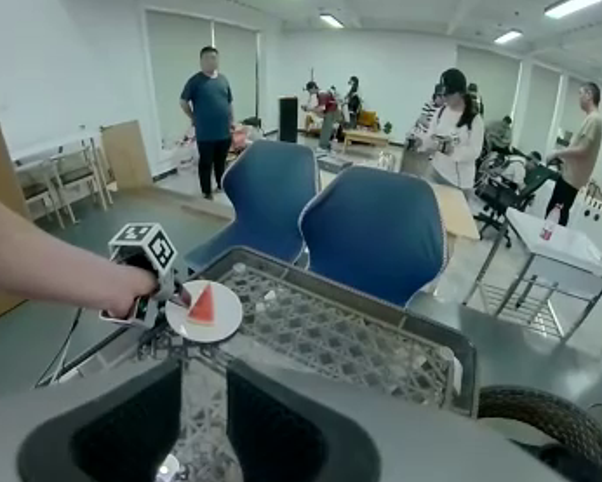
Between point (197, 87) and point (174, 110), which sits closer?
point (197, 87)

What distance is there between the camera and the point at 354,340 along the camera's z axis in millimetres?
514

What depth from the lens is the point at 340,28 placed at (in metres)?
5.19

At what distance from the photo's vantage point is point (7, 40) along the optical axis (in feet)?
3.55

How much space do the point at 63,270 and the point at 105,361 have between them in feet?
0.80

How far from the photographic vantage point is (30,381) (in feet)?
2.29

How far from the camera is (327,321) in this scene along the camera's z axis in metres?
0.55

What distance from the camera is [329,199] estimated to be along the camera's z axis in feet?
2.87

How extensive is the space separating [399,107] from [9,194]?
664.5cm

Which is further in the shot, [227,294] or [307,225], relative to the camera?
[307,225]

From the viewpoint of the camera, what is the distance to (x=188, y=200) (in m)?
2.70

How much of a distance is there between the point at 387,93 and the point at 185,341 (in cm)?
653.8

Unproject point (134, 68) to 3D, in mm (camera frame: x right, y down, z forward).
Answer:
(-2003, -2326, 2601)

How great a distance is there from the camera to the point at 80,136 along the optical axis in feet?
5.92

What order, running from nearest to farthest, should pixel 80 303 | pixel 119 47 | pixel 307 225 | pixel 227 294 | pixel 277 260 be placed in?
pixel 80 303, pixel 227 294, pixel 277 260, pixel 307 225, pixel 119 47

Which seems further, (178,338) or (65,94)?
(65,94)

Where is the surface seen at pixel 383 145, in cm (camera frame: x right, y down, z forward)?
(168.6, -184.2, 525.1)

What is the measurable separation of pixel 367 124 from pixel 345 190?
5.72 meters

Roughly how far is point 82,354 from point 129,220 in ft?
7.16

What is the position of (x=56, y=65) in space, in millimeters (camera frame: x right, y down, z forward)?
(-2402, -1950, 1658)

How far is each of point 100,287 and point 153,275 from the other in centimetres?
9.7

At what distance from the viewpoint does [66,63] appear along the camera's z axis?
1.76 m

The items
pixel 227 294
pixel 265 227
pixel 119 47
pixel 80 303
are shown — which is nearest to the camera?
pixel 80 303
